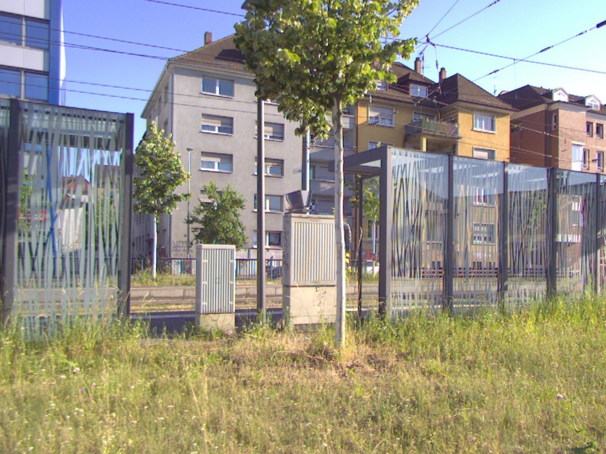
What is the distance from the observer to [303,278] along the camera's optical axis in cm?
712

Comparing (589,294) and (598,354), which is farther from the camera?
(589,294)

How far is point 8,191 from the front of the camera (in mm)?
5549

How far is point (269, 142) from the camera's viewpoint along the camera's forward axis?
40311 millimetres

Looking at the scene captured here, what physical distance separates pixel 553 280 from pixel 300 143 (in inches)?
1323

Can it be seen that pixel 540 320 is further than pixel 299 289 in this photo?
Yes

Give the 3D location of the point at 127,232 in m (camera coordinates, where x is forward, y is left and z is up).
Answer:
(5.99, 2.06, -0.07)

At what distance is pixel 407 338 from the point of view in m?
6.77

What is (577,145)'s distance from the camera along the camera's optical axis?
53154 millimetres

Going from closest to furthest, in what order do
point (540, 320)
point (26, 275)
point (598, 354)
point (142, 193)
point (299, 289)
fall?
point (26, 275) < point (598, 354) < point (299, 289) < point (540, 320) < point (142, 193)

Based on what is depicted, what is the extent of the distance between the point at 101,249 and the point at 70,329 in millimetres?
963

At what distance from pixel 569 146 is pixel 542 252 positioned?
51529 millimetres

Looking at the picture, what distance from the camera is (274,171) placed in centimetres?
4067

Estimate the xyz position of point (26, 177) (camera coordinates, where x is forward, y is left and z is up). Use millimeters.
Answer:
(5681, 3060, 520)

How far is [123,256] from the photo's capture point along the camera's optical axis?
6.03 metres

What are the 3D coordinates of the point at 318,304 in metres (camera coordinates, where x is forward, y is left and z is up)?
(7.16, -0.23, -1.06)

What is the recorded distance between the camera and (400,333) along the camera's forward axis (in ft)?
22.9

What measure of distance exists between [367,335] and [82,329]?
138 inches

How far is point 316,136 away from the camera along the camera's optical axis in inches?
244

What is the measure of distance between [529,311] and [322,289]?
3221 mm

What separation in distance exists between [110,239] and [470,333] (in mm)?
4815

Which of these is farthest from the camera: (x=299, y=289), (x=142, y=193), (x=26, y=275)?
(x=142, y=193)

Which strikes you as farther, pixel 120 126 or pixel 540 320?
pixel 540 320
